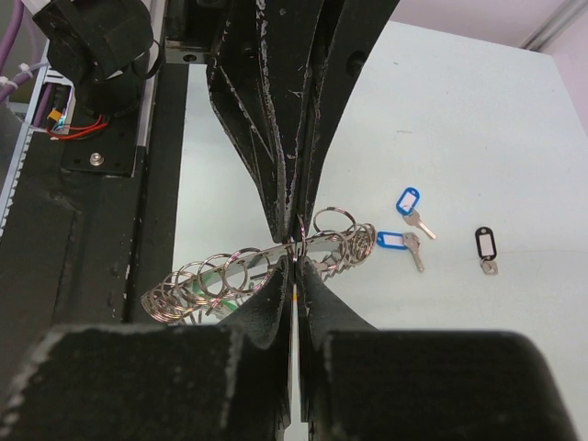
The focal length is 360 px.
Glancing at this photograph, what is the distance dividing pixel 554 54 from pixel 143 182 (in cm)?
81.2

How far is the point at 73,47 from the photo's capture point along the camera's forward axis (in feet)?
1.015

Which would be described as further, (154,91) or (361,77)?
(361,77)

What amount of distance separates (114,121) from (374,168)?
0.332 metres

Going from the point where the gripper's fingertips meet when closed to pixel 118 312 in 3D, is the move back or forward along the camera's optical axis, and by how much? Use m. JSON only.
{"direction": "forward", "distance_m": 0.196}

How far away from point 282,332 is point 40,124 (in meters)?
0.455

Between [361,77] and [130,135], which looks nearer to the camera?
[130,135]

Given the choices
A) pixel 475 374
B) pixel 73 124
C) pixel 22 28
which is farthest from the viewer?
pixel 22 28

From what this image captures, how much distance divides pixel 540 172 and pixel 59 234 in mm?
679

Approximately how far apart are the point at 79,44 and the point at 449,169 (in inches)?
18.75

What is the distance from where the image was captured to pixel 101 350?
0.109ft

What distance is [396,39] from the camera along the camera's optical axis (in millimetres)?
618

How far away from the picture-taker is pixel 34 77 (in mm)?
423

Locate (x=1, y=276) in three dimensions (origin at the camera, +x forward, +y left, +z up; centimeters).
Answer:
(33.1, 27.7, -5.0)

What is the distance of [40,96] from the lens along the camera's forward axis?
416 mm

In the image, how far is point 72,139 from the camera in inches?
15.52

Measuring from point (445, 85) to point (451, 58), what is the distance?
0.250 ft

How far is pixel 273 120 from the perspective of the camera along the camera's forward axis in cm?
13.2

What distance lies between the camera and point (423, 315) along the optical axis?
427mm

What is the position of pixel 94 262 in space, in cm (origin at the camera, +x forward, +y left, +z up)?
(35.7, 20.4, -4.0)

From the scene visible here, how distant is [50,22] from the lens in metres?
0.305

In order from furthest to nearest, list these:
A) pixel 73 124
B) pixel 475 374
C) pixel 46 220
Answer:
pixel 73 124
pixel 46 220
pixel 475 374

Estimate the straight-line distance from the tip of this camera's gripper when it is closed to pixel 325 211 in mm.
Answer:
297

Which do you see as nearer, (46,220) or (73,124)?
(46,220)

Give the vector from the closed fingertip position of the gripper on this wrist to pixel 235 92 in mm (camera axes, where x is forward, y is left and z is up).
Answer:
(1, 25, 72)

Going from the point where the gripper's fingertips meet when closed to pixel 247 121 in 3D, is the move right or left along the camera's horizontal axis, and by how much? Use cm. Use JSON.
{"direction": "left", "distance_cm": 2.2}

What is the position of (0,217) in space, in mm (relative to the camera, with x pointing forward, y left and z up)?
(351, 295, 5)
